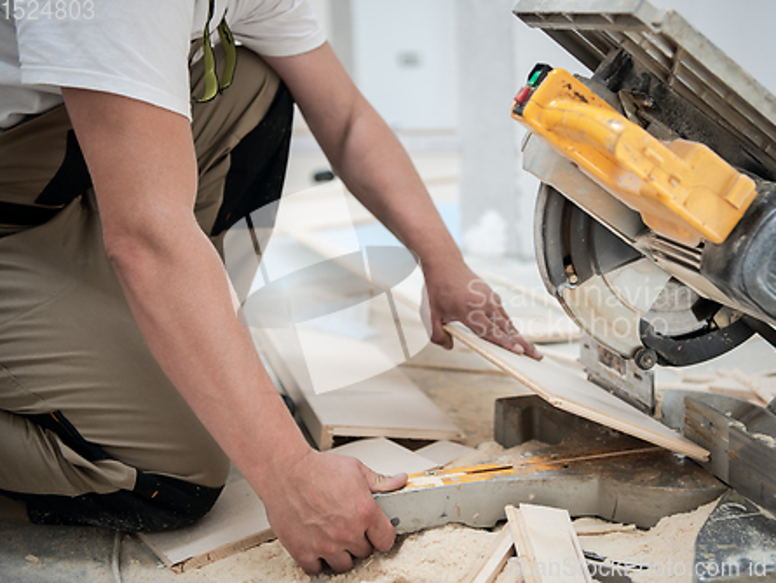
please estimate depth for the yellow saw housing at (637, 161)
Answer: 82.9 centimeters
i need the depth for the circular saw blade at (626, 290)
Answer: 106.3 centimeters
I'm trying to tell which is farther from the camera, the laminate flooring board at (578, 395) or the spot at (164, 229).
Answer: the laminate flooring board at (578, 395)
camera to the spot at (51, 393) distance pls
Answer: 102.8 centimeters
